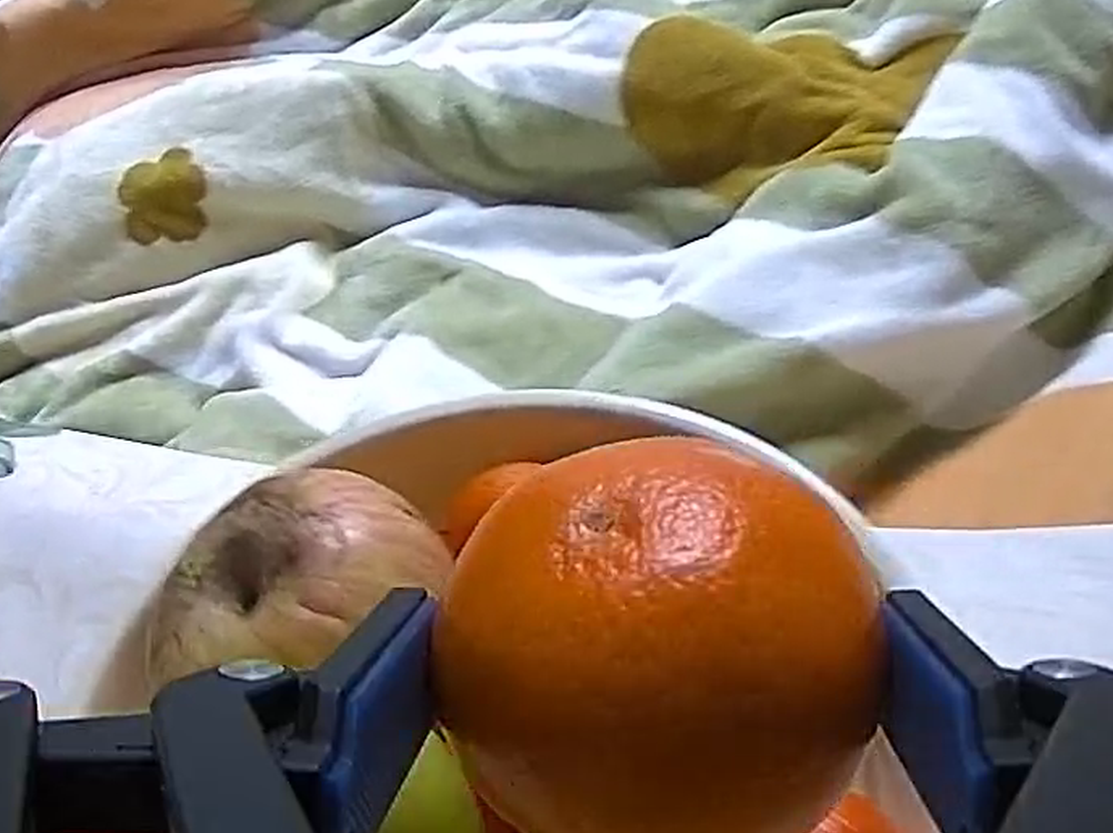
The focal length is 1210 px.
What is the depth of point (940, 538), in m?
0.293
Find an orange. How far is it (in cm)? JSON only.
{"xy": [663, 620], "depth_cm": 11.4}
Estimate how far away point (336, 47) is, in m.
0.783
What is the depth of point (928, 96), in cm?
58.0
